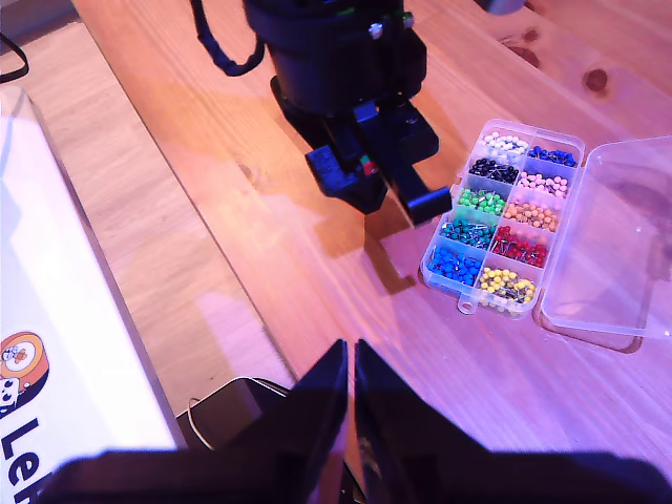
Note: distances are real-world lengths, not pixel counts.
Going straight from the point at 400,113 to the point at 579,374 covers 162 millimeters.
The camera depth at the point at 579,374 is 248 millimeters.
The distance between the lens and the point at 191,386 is 1105 millimeters.
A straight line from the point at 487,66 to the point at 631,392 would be 253 millimeters long.
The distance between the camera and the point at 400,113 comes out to 214 millimeters.
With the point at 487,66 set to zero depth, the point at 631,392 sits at -129 millimeters.
